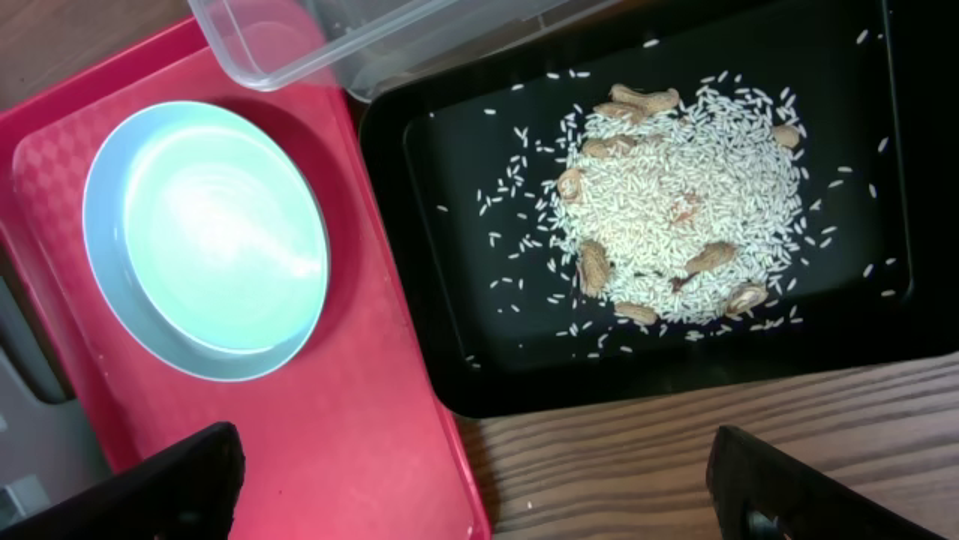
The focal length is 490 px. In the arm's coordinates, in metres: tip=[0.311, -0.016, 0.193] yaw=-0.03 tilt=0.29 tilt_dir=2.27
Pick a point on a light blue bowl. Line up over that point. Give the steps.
Light blue bowl: at (204, 231)
Where the gripper would land: (542, 257)
Gap right in the picture ≈ -0.229 m
Gap up in the picture ≈ 0.006 m
Picture right, in the arm's axes = (cos(yaw), sin(yaw)) = (cos(-0.03), sin(-0.03)) = (1.000, -0.030)
Picture up, in the arm's axes = (-sin(yaw), cos(yaw)) = (0.030, 1.000)
Move = gap right × picture right + gap up × picture up = -0.229 × (1.000, -0.030) + 0.006 × (0.030, 1.000) = (-0.229, 0.013) m
Goal = tip + move = (0.311, -0.016) + (-0.229, 0.013) = (0.082, -0.003) m
Distance to move = √((-0.229)² + 0.013²) = 0.229 m
Lined up to begin with (within 0.02 m)? 0.229 ≥ 0.02, so no
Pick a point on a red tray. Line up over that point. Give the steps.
Red tray: at (357, 467)
Where the gripper would land: (542, 257)
Gap right in the picture ≈ -0.127 m
Gap up in the picture ≈ -0.163 m
Picture right, in the arm's axes = (cos(yaw), sin(yaw)) = (cos(-0.03), sin(-0.03)) = (1.000, -0.030)
Picture up, in the arm's axes = (-sin(yaw), cos(yaw)) = (0.030, 1.000)
Move = gap right × picture right + gap up × picture up = -0.127 × (1.000, -0.030) + (-0.163) × (0.030, 1.000) = (-0.132, -0.159) m
Goal = tip + move = (0.311, -0.016) + (-0.132, -0.159) = (0.179, -0.175) m
Distance to move = √((-0.132)² + (-0.159)²) = 0.207 m
Lined up to begin with (within 0.02 m)? 0.207 ≥ 0.02, so no
